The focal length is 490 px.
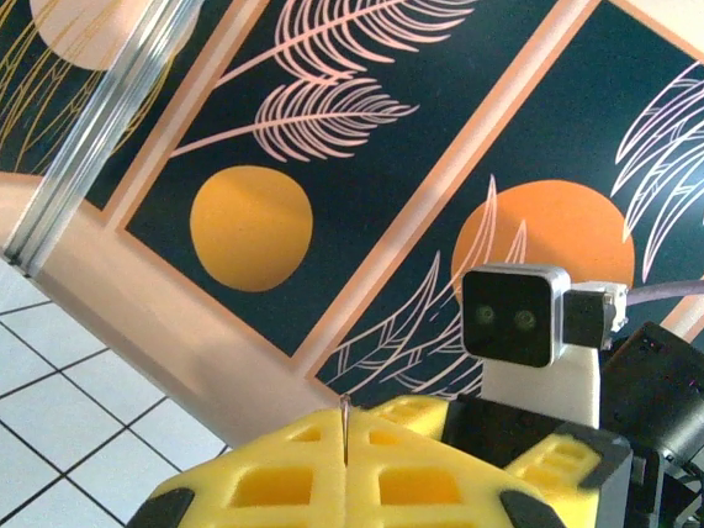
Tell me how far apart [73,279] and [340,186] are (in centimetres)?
42.9

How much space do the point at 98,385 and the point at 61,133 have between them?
34.2 cm

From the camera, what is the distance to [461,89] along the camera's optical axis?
62.4 centimetres

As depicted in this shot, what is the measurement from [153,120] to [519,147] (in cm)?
50.0

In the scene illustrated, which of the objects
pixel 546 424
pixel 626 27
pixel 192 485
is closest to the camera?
pixel 192 485

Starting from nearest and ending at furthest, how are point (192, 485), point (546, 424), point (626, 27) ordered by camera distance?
point (192, 485)
point (546, 424)
point (626, 27)

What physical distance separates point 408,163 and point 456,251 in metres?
0.132

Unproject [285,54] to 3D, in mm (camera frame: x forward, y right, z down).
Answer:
(646, -89, -280)

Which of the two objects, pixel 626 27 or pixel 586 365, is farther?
pixel 626 27

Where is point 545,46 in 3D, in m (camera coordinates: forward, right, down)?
(0.606, 0.240, -0.270)

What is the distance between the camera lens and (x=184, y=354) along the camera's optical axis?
70.9 centimetres

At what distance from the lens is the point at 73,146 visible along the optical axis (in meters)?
0.662

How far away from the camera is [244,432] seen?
711 millimetres

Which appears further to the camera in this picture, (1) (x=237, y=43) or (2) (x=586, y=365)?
(1) (x=237, y=43)

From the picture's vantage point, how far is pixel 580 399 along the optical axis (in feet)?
0.675

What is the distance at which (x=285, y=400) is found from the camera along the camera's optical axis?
2.292ft

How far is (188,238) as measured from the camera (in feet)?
2.268

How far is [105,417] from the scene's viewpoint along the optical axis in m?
0.521

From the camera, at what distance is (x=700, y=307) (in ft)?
2.046

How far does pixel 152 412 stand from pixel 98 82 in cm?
44.0

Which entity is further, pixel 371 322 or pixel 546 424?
pixel 371 322

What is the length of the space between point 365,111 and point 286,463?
61.6 cm

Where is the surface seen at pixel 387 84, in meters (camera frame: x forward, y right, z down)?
(0.634, 0.046, -0.234)
